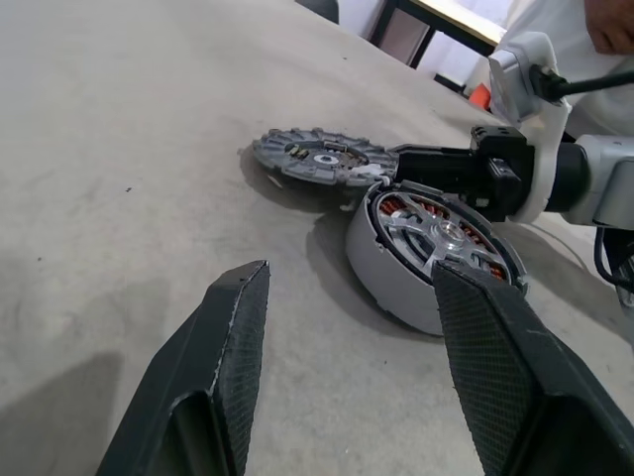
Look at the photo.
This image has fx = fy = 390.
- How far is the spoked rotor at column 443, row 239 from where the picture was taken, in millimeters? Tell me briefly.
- The camera sees the spoked rotor at column 443, row 239 at a depth of 179mm.
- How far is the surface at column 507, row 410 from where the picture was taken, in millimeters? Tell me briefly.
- The camera sees the surface at column 507, row 410 at a depth of 66mm.
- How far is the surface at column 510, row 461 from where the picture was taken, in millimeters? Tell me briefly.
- The camera sees the surface at column 510, row 461 at a depth of 65mm.
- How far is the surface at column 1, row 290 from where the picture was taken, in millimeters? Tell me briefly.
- The camera sees the surface at column 1, row 290 at a depth of 107mm.
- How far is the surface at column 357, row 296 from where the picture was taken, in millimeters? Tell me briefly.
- The camera sees the surface at column 357, row 296 at a depth of 159mm.
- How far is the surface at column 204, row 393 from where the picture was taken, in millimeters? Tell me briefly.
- The camera sees the surface at column 204, row 393 at a depth of 59mm.
